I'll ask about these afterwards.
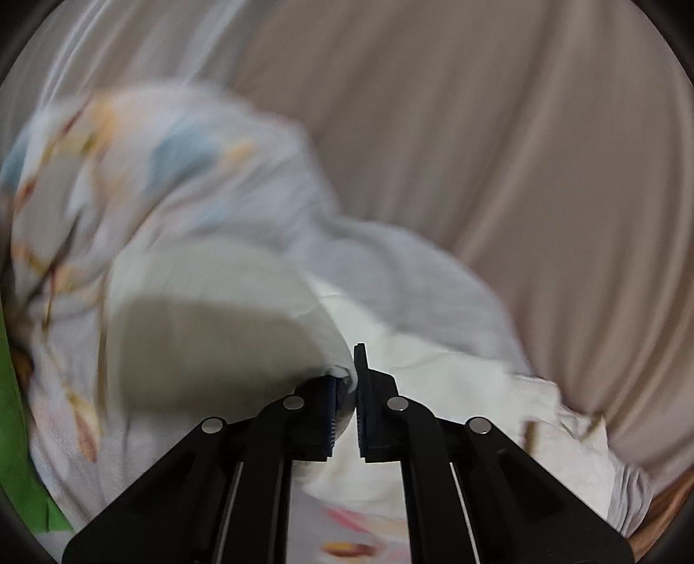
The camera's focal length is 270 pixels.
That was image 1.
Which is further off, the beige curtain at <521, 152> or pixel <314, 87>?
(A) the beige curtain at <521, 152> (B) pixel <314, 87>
B
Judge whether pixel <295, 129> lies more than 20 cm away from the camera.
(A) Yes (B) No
A
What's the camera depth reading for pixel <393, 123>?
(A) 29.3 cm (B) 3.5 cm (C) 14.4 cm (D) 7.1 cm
A
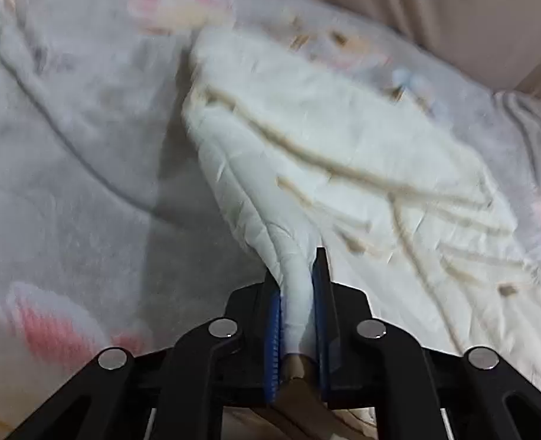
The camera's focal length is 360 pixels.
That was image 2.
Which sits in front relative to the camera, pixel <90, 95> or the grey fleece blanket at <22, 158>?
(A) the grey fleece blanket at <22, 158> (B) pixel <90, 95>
A
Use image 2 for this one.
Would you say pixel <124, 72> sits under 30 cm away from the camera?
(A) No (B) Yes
A
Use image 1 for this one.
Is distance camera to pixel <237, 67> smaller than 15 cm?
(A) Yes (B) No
B
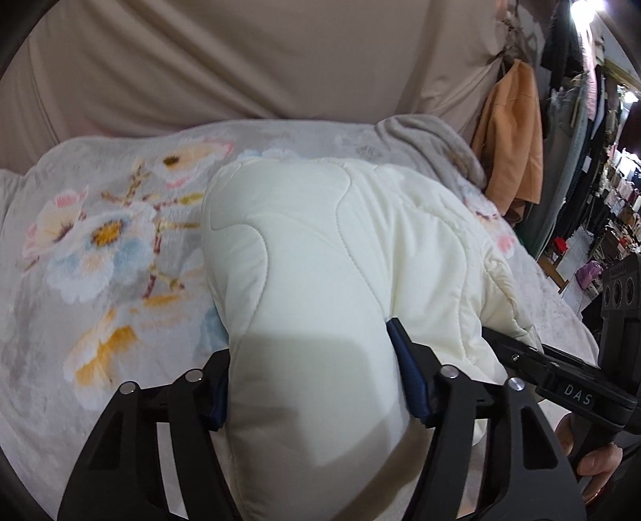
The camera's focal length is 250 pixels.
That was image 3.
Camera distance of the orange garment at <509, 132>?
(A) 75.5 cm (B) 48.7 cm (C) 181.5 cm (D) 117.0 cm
B
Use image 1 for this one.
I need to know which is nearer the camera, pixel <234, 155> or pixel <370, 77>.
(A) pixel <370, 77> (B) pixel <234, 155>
B
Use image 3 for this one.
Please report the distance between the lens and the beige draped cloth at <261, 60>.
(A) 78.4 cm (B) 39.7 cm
B
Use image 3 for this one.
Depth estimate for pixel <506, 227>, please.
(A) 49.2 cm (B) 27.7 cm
A
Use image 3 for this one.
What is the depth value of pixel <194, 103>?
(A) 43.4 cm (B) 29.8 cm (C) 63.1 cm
A
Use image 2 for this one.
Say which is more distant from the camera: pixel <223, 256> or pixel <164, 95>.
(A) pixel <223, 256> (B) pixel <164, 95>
B
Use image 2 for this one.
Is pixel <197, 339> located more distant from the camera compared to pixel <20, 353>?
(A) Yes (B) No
B
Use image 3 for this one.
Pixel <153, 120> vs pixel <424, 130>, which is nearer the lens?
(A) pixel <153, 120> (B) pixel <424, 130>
A
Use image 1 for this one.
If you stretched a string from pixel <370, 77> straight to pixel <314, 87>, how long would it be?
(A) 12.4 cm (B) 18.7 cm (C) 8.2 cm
C
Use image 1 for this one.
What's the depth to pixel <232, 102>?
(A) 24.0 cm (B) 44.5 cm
A
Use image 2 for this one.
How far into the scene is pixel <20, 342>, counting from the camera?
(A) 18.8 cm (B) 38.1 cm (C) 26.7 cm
A
